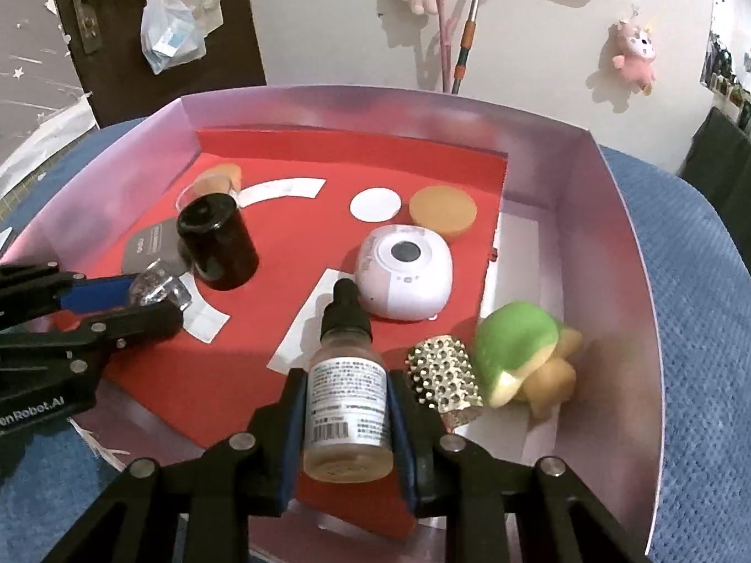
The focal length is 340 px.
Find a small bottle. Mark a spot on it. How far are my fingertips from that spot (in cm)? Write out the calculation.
Where the fingertips would meet: pixel (347, 386), depth ≈ 12.9 cm
Small bottle: pixel (345, 412), depth ≈ 9.4 cm
Forward = object depth − fingertip depth = 9.4 − 12.9 = -3.5 cm
Right of the fingertips ≈ -0.1 cm
Down from the fingertips ≈ -0.2 cm
Total distance = √(forward² + right² + down²) = √((-3.5)² + (-0.1)² + (-0.2)²) = 3.5 cm
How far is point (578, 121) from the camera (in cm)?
89.8
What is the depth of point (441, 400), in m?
0.110
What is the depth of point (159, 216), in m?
0.233
